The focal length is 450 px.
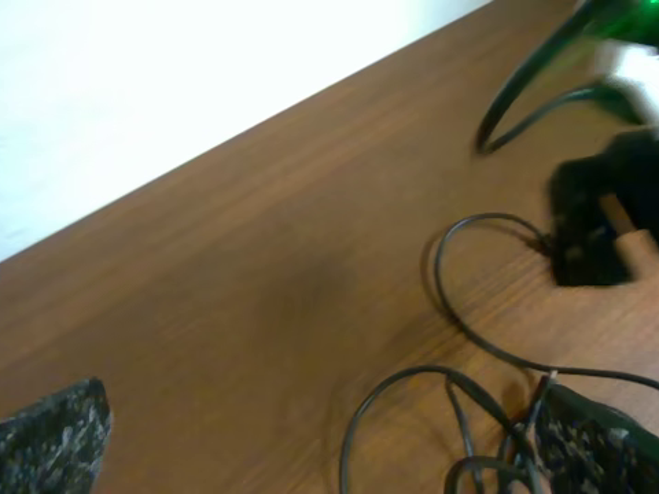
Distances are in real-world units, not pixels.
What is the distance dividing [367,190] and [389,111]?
152 millimetres

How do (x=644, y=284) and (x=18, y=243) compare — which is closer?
(x=644, y=284)

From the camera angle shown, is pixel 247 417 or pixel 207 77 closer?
pixel 247 417

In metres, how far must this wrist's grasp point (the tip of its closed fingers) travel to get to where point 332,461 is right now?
0.312

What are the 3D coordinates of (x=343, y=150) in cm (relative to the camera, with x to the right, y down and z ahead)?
(1.9, -12.9, 59.6)

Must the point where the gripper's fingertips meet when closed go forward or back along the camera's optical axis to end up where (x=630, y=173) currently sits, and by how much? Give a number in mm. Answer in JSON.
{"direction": "forward", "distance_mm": 116}

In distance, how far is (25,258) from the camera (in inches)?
21.49

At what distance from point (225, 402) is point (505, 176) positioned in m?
0.404

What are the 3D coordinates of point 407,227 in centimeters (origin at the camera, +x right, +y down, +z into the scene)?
(8.8, -2.3, 50.8)

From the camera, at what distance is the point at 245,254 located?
1.676ft

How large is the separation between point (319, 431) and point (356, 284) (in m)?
0.152

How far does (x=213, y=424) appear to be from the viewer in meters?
0.401

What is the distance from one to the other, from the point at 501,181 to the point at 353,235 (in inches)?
7.51

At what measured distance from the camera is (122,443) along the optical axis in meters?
0.400

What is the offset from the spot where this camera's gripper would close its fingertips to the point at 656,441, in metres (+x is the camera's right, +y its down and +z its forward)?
(0.053, -0.003, -0.025)

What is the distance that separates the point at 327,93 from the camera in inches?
26.46

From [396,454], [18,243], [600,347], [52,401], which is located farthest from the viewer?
[18,243]

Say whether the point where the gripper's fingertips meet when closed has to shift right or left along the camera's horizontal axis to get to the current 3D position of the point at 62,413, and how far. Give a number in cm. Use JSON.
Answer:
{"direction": "left", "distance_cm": 4.6}

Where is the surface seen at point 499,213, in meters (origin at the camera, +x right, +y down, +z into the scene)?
(0.192, -0.038, 0.503)

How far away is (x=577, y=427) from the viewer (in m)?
0.083

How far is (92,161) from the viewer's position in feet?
1.753

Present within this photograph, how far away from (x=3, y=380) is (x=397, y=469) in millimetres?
401

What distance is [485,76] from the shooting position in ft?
2.155

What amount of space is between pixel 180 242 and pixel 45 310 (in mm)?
164

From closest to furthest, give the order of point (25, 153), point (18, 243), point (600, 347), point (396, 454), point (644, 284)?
1. point (396, 454)
2. point (600, 347)
3. point (644, 284)
4. point (25, 153)
5. point (18, 243)

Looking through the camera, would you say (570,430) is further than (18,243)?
No

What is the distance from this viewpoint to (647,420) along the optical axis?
0.361 metres
